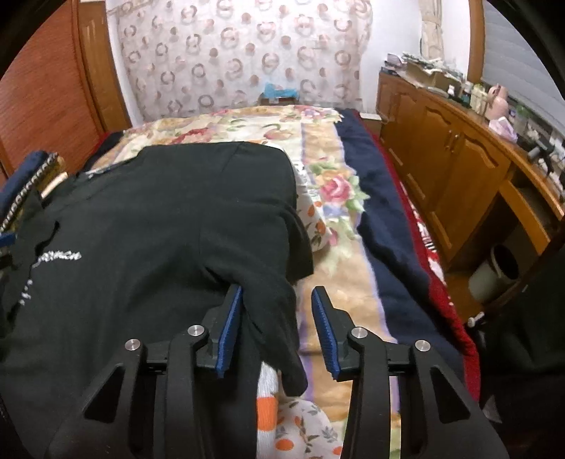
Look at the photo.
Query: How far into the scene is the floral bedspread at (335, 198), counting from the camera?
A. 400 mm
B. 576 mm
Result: B. 576 mm
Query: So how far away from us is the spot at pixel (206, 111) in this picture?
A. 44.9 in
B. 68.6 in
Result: B. 68.6 in
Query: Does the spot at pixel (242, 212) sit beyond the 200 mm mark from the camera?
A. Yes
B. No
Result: B. No
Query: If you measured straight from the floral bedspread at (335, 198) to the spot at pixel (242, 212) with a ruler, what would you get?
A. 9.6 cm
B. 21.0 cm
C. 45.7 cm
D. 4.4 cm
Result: C. 45.7 cm
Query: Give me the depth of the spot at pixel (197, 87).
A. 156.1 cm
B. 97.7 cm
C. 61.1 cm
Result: A. 156.1 cm
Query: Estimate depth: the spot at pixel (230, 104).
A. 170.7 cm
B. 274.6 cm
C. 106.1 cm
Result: A. 170.7 cm
